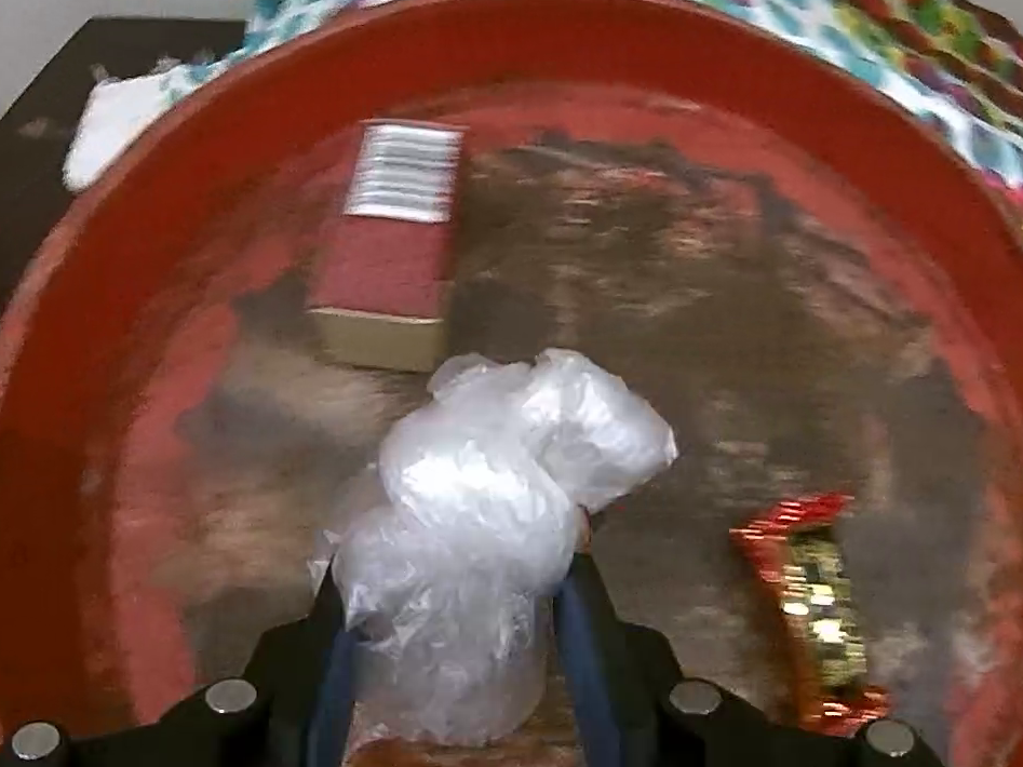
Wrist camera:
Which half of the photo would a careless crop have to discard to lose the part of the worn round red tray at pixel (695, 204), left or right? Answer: Right.
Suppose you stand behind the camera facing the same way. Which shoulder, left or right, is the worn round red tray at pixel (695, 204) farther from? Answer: Left.
